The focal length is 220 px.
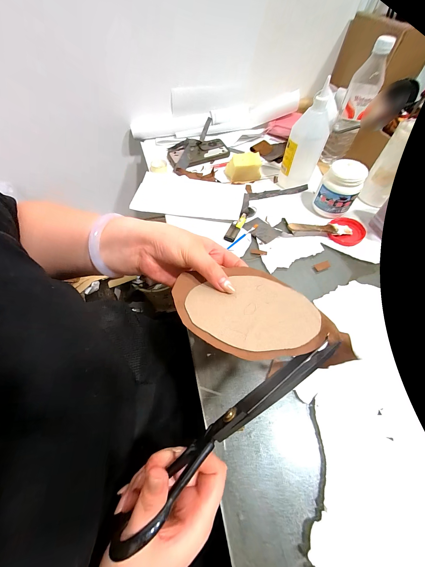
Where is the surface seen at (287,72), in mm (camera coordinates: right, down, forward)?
(222, -622, 639)

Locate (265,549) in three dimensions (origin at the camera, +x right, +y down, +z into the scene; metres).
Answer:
(0.055, 0.276, 0.224)

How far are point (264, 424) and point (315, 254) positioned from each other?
30.9cm

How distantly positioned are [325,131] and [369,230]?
0.722 feet

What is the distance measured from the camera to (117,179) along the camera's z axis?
807 mm

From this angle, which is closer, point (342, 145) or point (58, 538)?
point (58, 538)

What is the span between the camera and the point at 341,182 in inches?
16.37

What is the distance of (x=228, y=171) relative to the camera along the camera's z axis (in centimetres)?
54.1

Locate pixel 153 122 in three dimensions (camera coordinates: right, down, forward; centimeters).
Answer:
(-19.2, -52.4, 70.5)

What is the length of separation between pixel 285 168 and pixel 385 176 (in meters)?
0.203

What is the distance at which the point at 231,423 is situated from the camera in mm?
191

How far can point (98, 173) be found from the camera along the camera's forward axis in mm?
806

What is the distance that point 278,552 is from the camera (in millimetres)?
223

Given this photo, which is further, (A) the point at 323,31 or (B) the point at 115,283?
(B) the point at 115,283

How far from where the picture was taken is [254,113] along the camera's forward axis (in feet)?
2.104

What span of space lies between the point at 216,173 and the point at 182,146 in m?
0.127

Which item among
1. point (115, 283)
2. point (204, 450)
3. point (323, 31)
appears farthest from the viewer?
point (115, 283)

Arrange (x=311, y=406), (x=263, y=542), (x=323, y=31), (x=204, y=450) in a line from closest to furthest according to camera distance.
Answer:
(x=204, y=450)
(x=263, y=542)
(x=311, y=406)
(x=323, y=31)

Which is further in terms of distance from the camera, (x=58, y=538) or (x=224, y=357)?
(x=224, y=357)

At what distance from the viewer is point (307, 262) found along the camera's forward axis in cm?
41.8

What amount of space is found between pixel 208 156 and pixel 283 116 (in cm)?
27.3

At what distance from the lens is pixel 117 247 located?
0.265 m

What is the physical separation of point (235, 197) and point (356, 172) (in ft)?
0.810
